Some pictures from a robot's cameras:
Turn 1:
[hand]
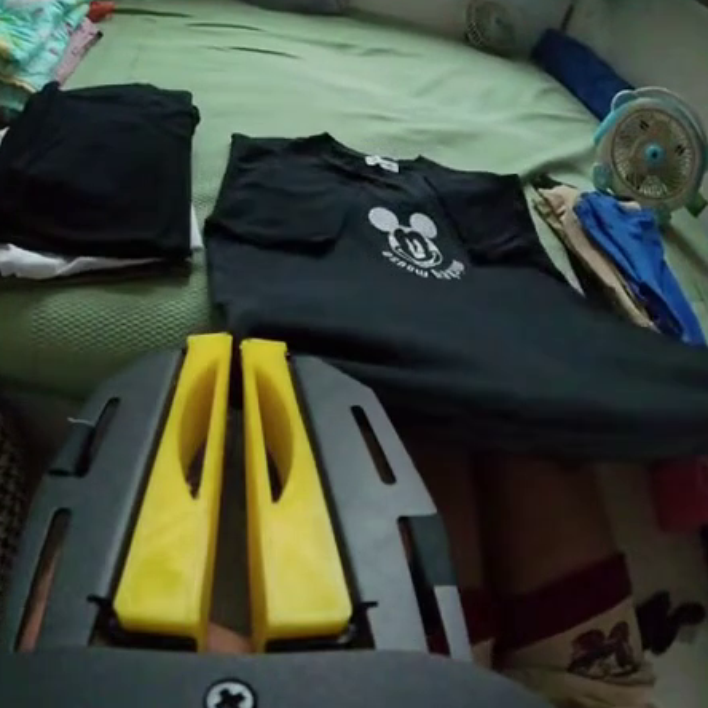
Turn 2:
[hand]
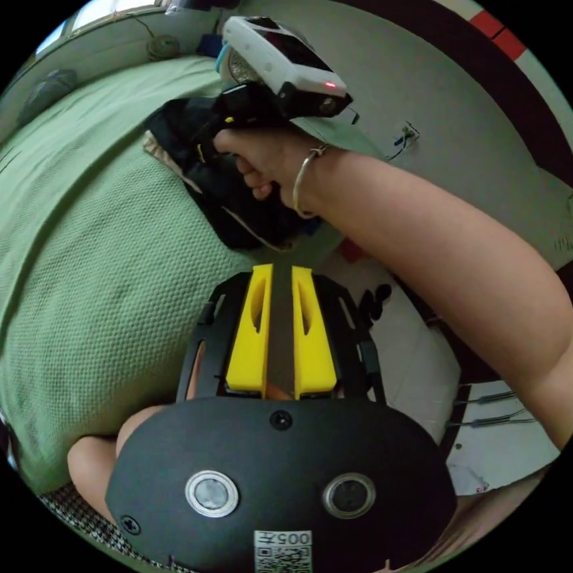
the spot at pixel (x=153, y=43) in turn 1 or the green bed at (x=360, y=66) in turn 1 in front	the spot at pixel (x=153, y=43) in turn 1
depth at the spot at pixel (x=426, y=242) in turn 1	896 millimetres
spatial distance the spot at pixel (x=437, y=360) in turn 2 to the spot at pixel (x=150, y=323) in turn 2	2523 millimetres
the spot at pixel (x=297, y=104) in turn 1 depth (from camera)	1100 millimetres
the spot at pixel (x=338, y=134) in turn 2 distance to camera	748 millimetres
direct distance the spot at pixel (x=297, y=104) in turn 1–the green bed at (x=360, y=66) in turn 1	557 millimetres
